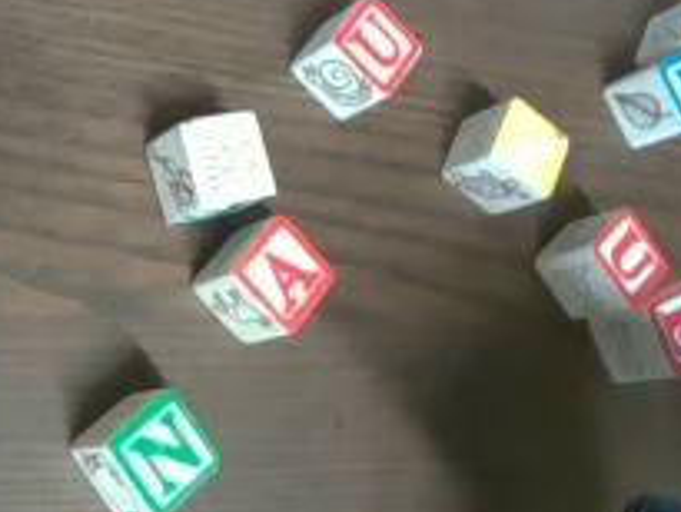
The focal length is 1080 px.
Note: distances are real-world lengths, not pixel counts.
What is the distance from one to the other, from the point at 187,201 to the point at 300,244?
40mm

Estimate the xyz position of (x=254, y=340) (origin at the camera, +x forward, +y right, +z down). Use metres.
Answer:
(0.388, -0.032, 0.030)

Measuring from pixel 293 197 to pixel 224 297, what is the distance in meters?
0.060

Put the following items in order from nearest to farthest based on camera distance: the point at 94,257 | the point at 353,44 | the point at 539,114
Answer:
the point at 94,257
the point at 353,44
the point at 539,114

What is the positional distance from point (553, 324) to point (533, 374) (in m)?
0.024

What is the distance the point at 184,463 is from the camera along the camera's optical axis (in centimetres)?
33.2

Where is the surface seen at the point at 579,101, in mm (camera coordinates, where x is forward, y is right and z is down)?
(507, 100, -69)

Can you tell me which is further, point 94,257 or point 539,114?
point 539,114

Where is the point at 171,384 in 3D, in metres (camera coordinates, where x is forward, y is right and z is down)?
(0.367, -0.058, 0.043)

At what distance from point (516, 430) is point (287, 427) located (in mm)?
102

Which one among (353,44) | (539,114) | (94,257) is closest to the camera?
(94,257)

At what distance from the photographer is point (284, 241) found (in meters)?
0.367

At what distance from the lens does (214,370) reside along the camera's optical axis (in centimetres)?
37.7

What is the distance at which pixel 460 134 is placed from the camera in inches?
18.01

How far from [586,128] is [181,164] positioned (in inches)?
8.52

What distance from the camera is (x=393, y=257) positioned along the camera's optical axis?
0.432m

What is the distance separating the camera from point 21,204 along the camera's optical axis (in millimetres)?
348

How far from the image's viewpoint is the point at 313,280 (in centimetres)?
37.1

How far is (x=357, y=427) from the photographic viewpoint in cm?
40.7

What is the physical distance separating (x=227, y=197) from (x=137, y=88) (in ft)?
0.193

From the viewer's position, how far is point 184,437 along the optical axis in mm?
333
